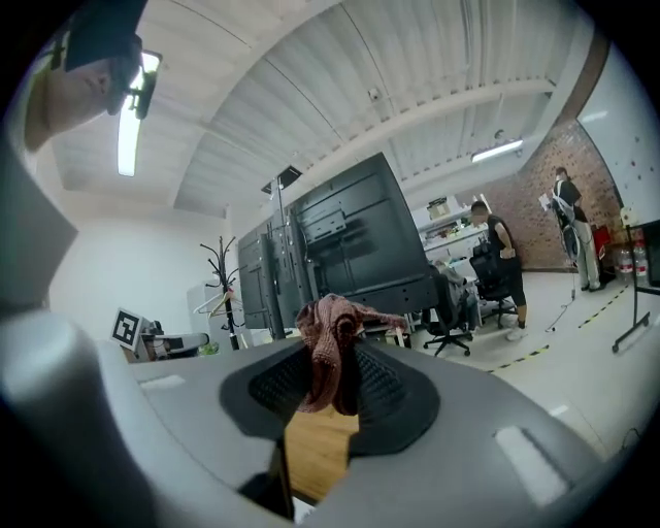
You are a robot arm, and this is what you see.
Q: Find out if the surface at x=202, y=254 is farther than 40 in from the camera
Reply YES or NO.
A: YES
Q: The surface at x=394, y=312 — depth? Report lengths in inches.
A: Approximately 20.3 in
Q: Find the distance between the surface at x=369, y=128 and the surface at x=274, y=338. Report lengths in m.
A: Approximately 2.441 m
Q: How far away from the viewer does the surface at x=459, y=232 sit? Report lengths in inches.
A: Approximately 95.5 in
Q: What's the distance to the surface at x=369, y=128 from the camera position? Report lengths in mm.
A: Approximately 1634 mm
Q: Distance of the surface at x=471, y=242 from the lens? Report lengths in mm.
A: Approximately 2424 mm
